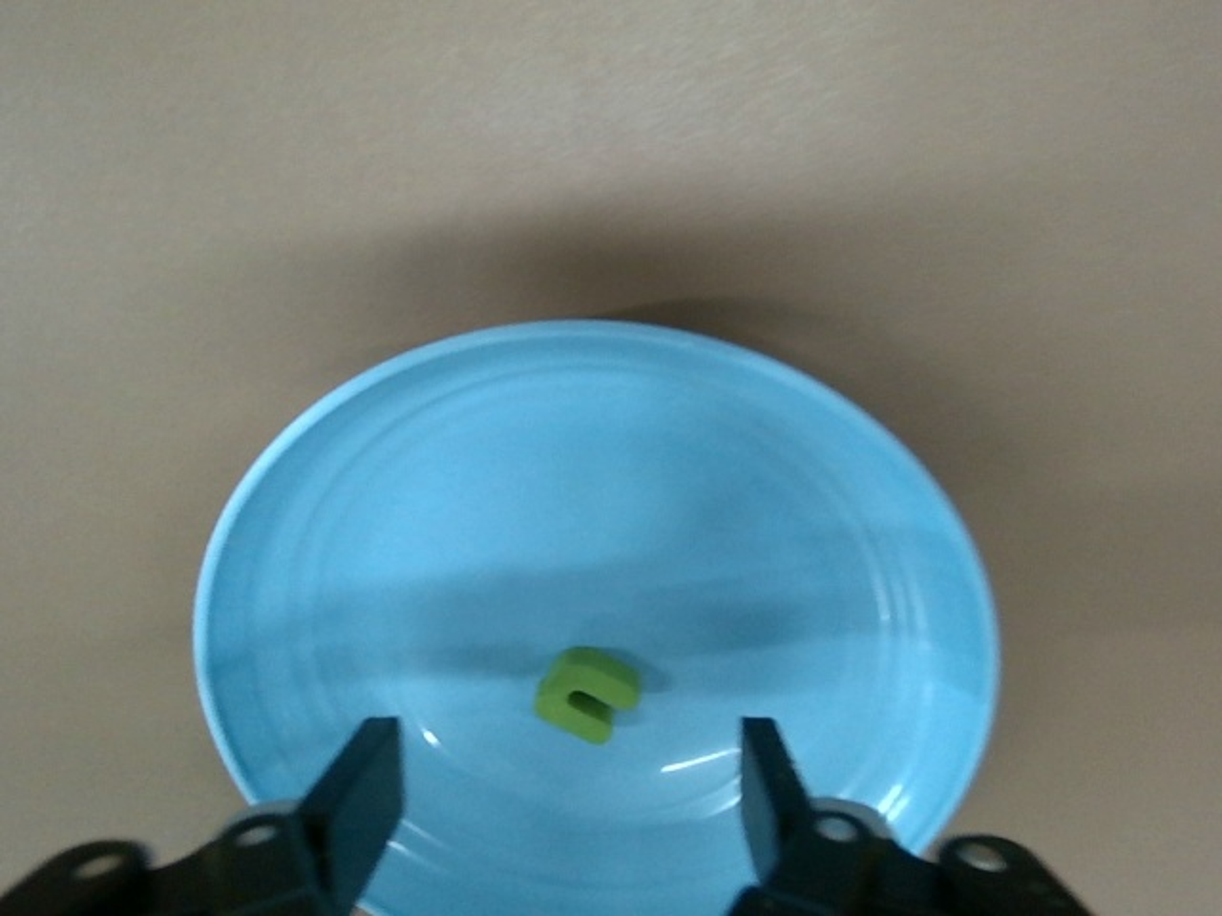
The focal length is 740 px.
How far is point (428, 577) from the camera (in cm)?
19.4
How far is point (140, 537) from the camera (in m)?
0.197
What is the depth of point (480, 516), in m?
0.187
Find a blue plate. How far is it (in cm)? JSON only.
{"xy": [516, 495], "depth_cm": 18.4}
